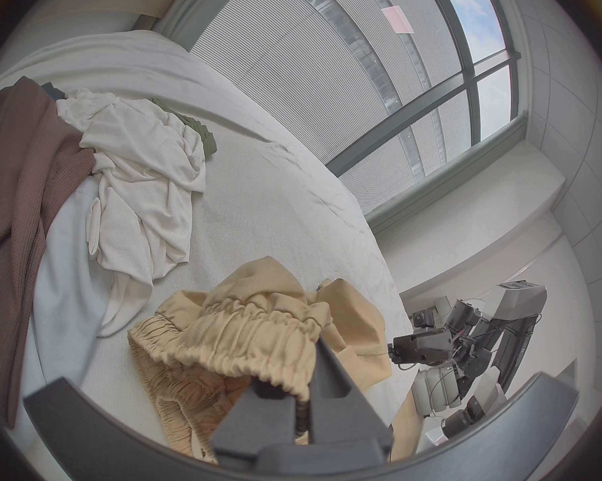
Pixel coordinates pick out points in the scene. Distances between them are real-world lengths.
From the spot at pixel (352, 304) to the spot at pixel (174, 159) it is 11 inches.
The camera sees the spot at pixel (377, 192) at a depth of 67 inches.
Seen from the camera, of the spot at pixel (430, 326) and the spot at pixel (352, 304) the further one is the spot at pixel (430, 326).
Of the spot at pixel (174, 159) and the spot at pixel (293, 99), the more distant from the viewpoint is the spot at pixel (293, 99).
